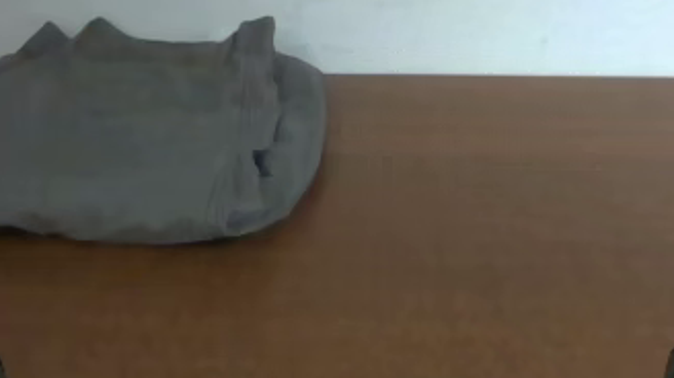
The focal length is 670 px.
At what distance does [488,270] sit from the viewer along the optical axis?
1.273 ft

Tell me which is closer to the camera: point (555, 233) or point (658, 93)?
point (555, 233)

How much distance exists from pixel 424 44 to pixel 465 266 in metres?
0.279

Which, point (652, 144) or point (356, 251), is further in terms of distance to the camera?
point (652, 144)

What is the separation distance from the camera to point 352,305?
1.196 ft

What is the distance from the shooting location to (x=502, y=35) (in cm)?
59.7

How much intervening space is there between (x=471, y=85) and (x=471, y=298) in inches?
11.10

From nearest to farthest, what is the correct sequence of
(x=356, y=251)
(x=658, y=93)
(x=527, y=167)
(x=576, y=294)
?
(x=576, y=294)
(x=356, y=251)
(x=527, y=167)
(x=658, y=93)

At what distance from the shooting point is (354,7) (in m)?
0.589

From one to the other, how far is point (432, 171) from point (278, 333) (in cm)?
18.5

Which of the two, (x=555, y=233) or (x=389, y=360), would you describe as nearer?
(x=389, y=360)

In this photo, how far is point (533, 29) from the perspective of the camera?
0.593m

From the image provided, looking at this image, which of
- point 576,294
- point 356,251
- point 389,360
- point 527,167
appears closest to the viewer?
point 389,360

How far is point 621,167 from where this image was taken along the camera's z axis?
480mm

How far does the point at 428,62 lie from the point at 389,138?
0.130m

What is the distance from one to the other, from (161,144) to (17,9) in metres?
0.267

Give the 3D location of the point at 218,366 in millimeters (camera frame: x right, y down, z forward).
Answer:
(-57, 86, 330)

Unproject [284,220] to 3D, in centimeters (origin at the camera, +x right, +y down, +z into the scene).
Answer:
(-3.3, 2.0, 42.9)

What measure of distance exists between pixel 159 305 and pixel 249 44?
0.260 metres

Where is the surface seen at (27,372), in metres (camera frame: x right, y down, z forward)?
(-0.150, 0.089, 0.328)

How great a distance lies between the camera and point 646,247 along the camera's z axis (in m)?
0.403

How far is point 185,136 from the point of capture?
18.19 inches

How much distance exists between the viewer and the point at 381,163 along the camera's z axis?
48.6 centimetres
